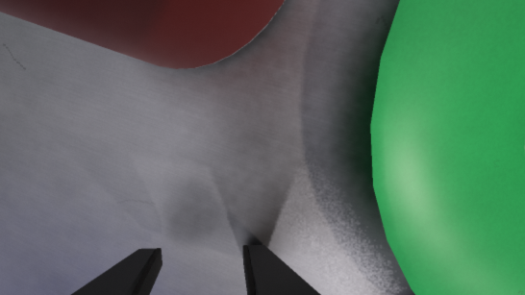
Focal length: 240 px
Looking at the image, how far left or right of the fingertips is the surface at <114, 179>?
left by 38 mm
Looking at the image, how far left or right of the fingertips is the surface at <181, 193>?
left by 9 mm
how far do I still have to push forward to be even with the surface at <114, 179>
around 16 mm
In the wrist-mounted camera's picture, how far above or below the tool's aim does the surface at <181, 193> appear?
up by 22 mm
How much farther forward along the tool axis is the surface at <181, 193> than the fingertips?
around 8 mm
